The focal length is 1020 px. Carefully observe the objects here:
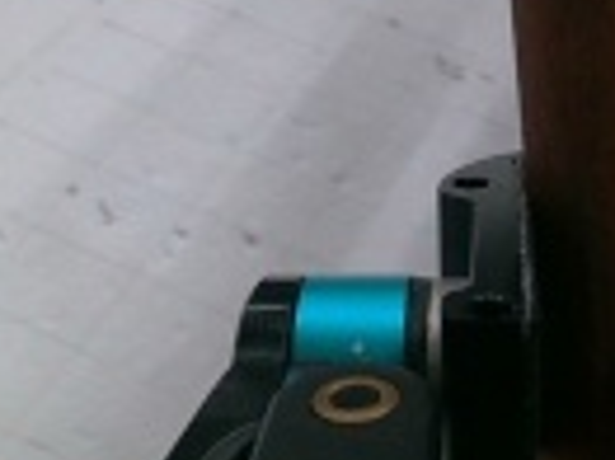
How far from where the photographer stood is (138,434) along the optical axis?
19.2 centimetres

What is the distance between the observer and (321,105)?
0.25 meters

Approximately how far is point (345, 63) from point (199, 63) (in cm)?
3.5

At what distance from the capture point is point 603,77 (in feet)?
0.26

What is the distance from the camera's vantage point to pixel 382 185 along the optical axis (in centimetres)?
23.3

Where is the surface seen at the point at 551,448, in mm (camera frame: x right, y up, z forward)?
(22, -20, 92)

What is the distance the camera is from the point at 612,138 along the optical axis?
0.08 metres

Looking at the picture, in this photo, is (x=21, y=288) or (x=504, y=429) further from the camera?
(x=21, y=288)

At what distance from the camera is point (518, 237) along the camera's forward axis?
0.08 meters

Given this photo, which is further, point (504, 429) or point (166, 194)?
point (166, 194)

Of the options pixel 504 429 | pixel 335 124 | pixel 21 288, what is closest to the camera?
pixel 504 429

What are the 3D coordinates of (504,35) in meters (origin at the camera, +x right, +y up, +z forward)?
(0.053, 0.053, 0.269)

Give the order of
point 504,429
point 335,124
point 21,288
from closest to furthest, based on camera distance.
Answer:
point 504,429 < point 21,288 < point 335,124

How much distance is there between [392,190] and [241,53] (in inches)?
2.16

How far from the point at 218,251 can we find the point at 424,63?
7.8cm

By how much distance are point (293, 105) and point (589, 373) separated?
0.548ft

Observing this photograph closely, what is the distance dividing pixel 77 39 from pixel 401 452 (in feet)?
0.69

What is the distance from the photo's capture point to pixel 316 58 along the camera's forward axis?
0.26 m

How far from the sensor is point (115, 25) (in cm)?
26.0

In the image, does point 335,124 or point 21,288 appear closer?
point 21,288

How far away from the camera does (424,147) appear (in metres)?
0.24

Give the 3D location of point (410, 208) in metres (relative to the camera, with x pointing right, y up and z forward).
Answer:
(0.024, 0.005, 0.229)

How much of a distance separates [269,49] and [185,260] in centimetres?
6.8
